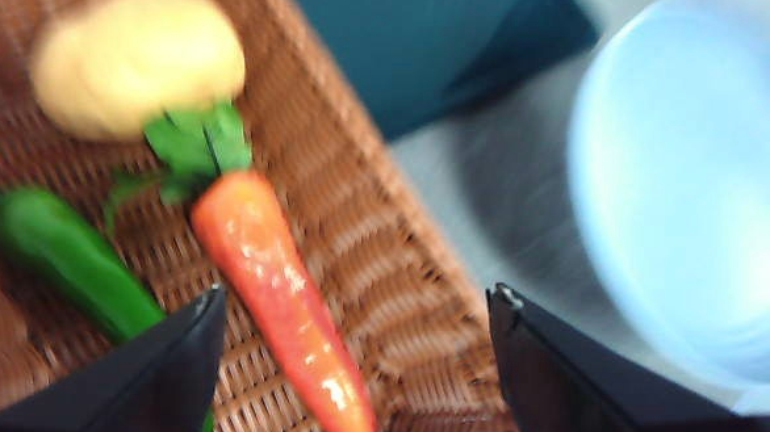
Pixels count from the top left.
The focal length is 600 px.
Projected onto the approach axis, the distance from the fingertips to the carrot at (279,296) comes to 4.3 in.
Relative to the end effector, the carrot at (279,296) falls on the left.
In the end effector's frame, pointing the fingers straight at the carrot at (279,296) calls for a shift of 1.4 in to the left and 2.5 in down.
